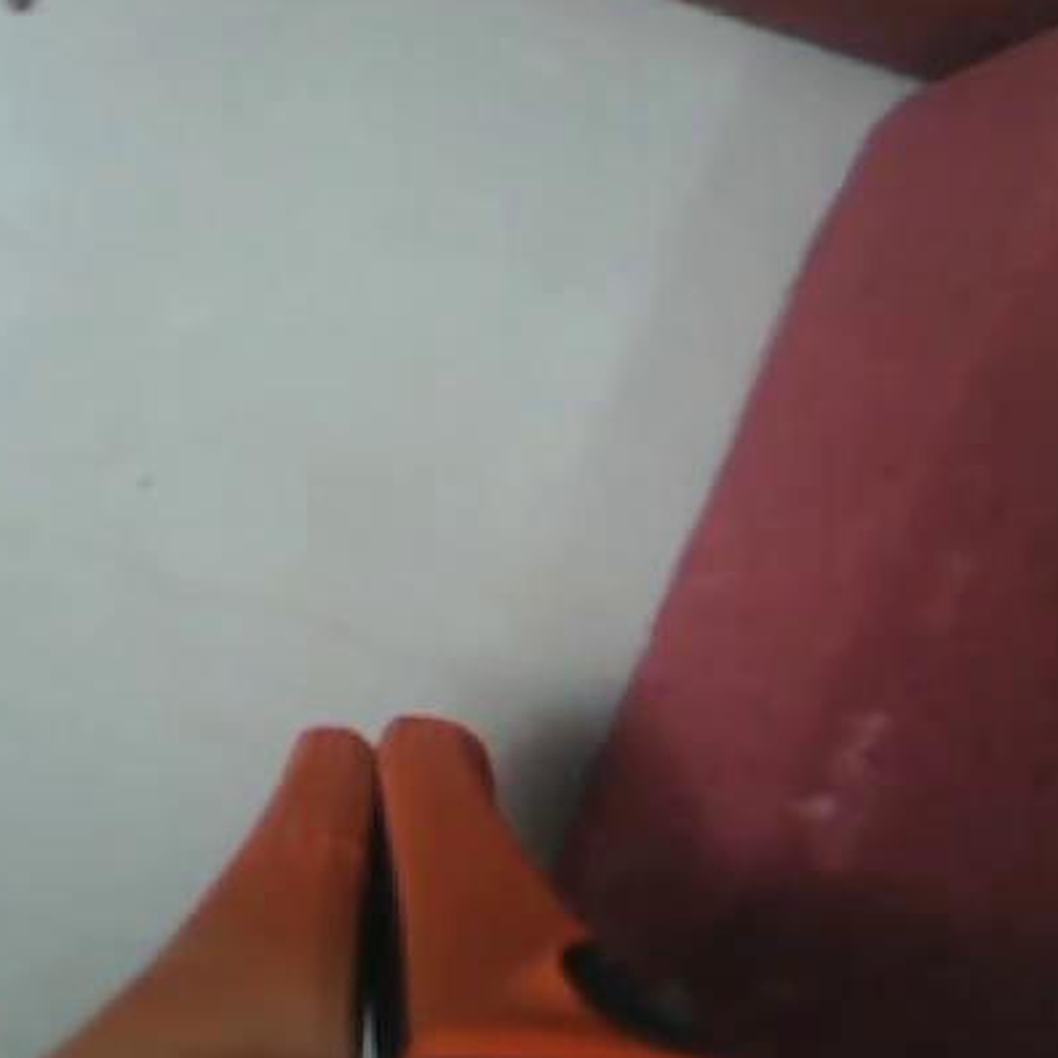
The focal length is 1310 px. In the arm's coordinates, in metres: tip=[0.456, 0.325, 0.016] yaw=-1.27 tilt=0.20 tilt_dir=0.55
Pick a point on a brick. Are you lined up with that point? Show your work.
Brick: pixel (917, 802)
Spot straight below the gripper: (393, 706)
Gap right in the picture ~ 0.041 m
Gap up in the picture ~ 0.011 m (measured parallel to the ground, though from here the point appears below the landing spot)
Picture right, in the arm's axes = (cos(yaw), sin(yaw)) = (cos(-1.27), sin(-1.27)) = (0.296, -0.955)
Picture up, in the arm's axes = (-sin(yaw), cos(yaw)) = (0.955, 0.296)
Move = gap right * picture right + gap up * picture up = 0.041 * (0.296, -0.955) + 0.011 * (0.955, 0.296) = (0.023, -0.036) m
Target = tip + move = (0.456, 0.325) + (0.023, -0.036) = (0.479, 0.289) m
Distance to move = sqrt(0.023**2 + (-0.036)**2) = 0.043 m
Lined up (within 0.02 m)? 0.043 >= 0.02, so no
